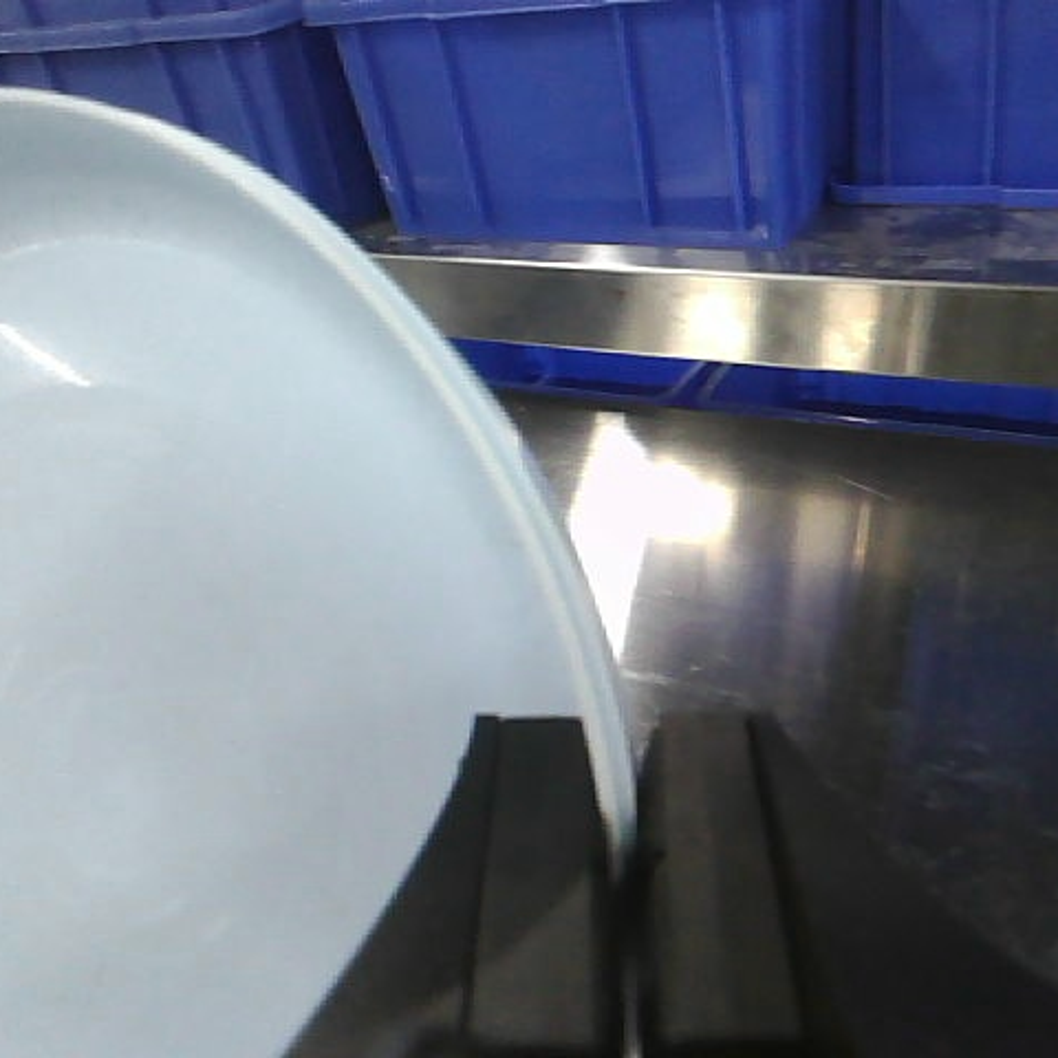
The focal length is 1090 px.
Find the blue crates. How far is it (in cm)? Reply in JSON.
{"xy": [578, 113], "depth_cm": 69.9}
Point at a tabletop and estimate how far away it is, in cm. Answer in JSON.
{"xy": [973, 664], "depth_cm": 47.9}
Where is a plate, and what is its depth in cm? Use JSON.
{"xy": [203, 620], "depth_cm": 15.9}
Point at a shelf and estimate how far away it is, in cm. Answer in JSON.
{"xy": [840, 329], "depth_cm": 63.1}
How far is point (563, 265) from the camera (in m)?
0.690
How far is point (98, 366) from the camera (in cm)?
16.1
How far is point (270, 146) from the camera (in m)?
0.795
